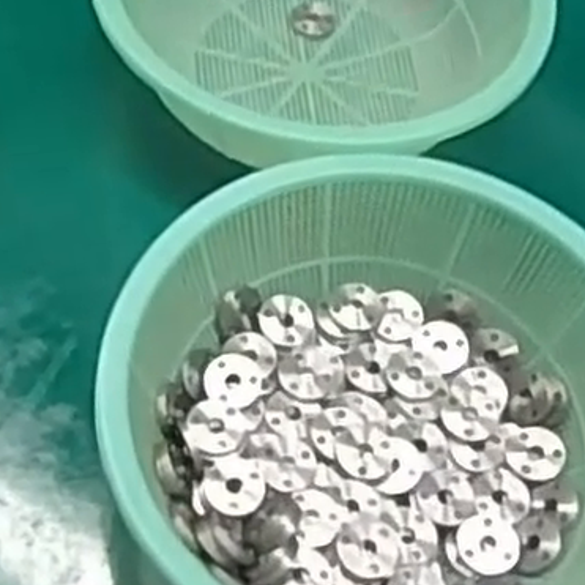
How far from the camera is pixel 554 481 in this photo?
0.416 meters

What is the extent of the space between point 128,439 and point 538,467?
156mm

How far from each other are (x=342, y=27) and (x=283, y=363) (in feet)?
0.627

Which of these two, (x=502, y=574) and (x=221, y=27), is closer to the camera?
(x=502, y=574)

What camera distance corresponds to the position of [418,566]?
39.1 cm

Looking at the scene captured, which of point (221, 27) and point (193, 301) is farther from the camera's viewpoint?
point (221, 27)

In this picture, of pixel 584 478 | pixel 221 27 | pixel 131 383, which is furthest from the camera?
pixel 221 27

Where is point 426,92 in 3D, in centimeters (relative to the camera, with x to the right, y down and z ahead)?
(6.1, -9.2, 52.3)

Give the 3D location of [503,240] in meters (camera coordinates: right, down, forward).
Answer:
(0.078, -0.019, 0.424)

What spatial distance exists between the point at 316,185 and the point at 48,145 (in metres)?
0.175

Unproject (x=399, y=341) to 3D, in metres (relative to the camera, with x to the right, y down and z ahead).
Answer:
(0.041, 0.019, 0.441)

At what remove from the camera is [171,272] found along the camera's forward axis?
394 millimetres

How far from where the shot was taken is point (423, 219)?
0.433 meters

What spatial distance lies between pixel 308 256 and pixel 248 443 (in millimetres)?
82

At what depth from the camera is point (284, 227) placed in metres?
0.432

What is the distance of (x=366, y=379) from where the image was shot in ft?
1.421

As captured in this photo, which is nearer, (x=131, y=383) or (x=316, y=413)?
(x=131, y=383)

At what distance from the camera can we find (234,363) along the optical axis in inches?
16.70

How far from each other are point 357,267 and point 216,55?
140 mm

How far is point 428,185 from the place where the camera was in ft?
1.395

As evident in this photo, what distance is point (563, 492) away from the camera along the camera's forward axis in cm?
41.1

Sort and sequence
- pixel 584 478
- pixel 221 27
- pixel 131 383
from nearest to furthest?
1. pixel 131 383
2. pixel 584 478
3. pixel 221 27

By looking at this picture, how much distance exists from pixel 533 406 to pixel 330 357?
0.077m
